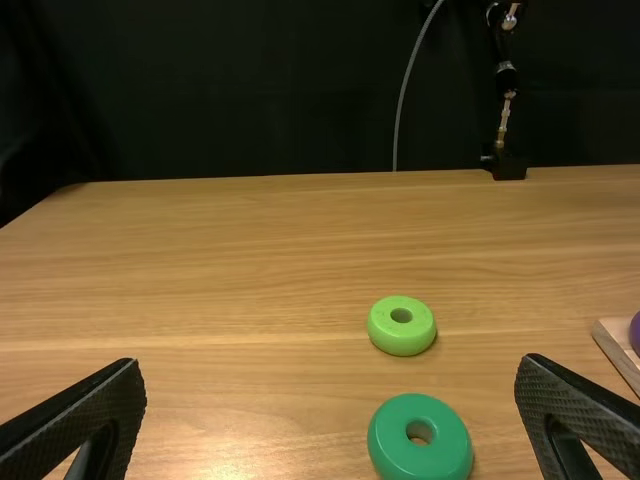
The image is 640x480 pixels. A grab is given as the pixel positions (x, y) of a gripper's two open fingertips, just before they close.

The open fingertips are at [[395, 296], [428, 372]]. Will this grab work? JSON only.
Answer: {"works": true}

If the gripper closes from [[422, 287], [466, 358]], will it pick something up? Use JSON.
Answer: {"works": false, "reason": "misses"}

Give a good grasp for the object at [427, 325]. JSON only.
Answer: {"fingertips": [[355, 325], [448, 337]]}

